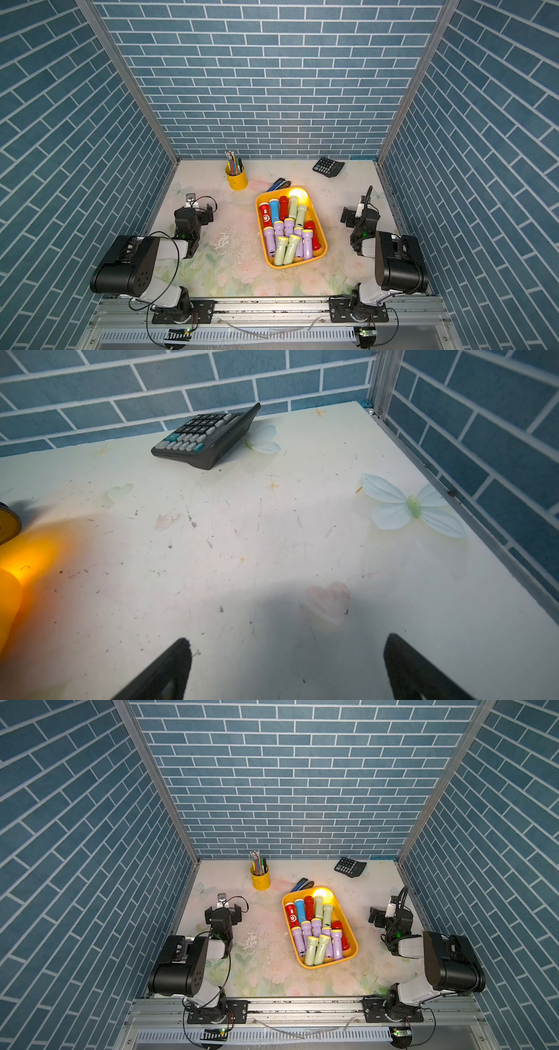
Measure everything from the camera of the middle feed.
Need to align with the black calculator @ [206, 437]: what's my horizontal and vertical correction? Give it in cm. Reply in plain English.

To point right at the black calculator @ [206, 437], I need to shift 11.6 cm left and 7.3 cm up.

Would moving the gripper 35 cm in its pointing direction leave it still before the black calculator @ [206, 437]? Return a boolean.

false

